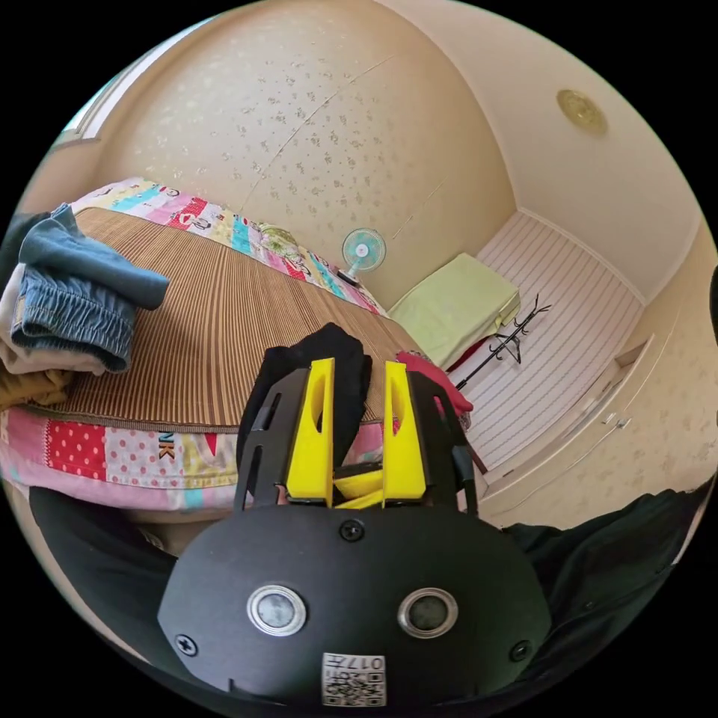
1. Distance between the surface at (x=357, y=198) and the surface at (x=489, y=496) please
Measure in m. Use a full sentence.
The straight-line distance between the surface at (x=357, y=198) and the surface at (x=489, y=496) is 2.94 m.
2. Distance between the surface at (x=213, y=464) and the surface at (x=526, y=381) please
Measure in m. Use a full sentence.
The straight-line distance between the surface at (x=213, y=464) and the surface at (x=526, y=381) is 2.89 m.
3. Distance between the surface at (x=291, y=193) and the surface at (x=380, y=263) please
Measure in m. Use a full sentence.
The straight-line distance between the surface at (x=291, y=193) and the surface at (x=380, y=263) is 0.95 m.
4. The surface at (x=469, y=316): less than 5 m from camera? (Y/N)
Y
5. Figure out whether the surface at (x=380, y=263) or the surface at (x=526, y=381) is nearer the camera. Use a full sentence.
Between the surface at (x=526, y=381) and the surface at (x=380, y=263), the one more in the foreground is the surface at (x=380, y=263).
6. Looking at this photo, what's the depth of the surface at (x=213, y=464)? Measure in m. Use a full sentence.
The estimated depth of the surface at (x=213, y=464) from the camera is 0.25 m.
